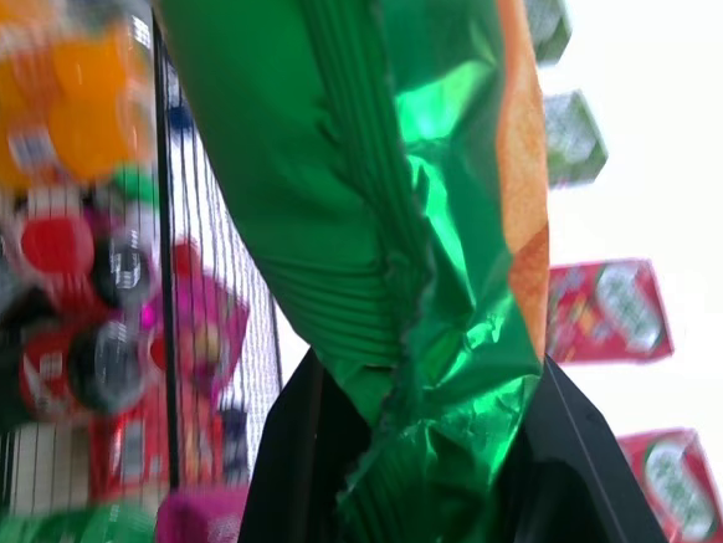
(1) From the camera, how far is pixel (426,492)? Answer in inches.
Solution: 2.4
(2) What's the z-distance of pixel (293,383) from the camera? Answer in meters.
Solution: 0.068
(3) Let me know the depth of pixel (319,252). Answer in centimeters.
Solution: 6.1
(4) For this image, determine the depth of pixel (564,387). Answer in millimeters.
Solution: 67
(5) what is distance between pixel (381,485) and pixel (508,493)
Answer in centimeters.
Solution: 1.6
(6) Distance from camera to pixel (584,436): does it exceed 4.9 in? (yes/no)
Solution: no
